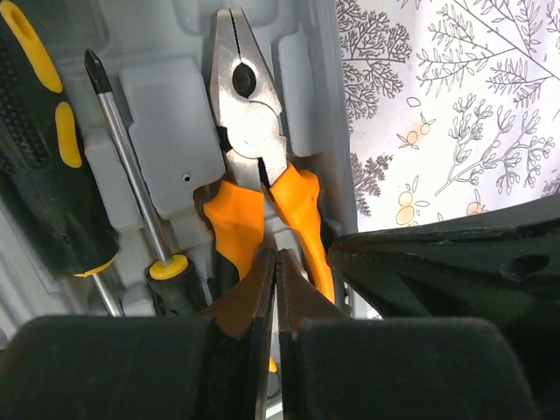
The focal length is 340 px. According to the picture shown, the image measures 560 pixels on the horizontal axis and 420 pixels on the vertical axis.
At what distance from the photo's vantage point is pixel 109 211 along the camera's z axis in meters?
0.112

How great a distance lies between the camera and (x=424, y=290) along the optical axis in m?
0.109

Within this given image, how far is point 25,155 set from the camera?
0.300 ft

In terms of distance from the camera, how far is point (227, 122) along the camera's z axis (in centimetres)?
11.6

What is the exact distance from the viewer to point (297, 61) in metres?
0.126

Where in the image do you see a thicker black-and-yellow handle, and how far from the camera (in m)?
(39, 149), 0.092 m

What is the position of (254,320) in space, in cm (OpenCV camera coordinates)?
(-0.6, 2.3, 7.5)

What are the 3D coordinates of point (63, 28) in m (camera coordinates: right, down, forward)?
(-0.067, -0.057, 0.103)

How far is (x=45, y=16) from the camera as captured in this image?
0.101m

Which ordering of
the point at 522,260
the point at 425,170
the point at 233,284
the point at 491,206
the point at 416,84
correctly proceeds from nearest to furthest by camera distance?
the point at 522,260
the point at 233,284
the point at 416,84
the point at 425,170
the point at 491,206

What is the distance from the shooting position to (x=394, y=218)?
187 mm

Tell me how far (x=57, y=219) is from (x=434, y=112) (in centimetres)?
17.2

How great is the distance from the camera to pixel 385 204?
7.16 inches

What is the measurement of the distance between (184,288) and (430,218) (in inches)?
5.73

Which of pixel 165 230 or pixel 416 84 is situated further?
pixel 416 84

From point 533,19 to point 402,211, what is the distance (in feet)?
0.405

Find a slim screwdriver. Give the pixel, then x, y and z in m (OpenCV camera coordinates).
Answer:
(140, 186), at (-0.047, -0.009, 0.113)

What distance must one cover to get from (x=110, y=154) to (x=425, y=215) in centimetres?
16.5

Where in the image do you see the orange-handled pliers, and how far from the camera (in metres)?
[249, 114], 0.118 metres

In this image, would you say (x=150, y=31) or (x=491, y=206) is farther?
(x=491, y=206)
